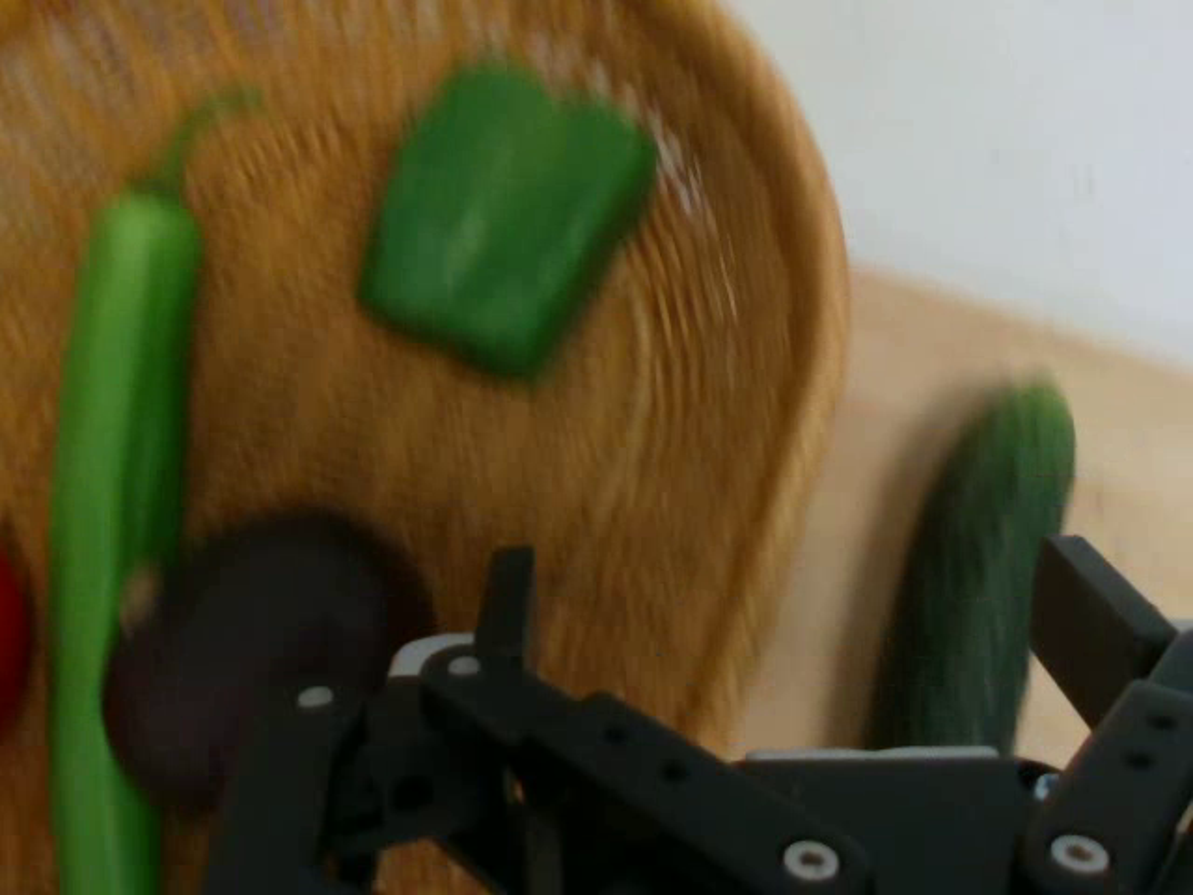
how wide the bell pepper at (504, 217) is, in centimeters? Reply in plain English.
The width across the bell pepper at (504, 217) works out to 6.3cm.
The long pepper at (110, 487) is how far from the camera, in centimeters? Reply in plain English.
The distance between the lens and the long pepper at (110, 487) is 30.7cm.
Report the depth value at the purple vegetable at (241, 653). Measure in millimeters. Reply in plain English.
The z-distance from the camera to the purple vegetable at (241, 653) is 252mm.
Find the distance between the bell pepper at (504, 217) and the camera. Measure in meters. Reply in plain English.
From the lens, the bell pepper at (504, 217) is about 0.288m away.
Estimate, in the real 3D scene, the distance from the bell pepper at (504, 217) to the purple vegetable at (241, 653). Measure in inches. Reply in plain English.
The real-world distance between the bell pepper at (504, 217) and the purple vegetable at (241, 653) is approximately 4.9in.
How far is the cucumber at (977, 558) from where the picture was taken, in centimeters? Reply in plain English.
The cucumber at (977, 558) sits 30.4cm from the camera.
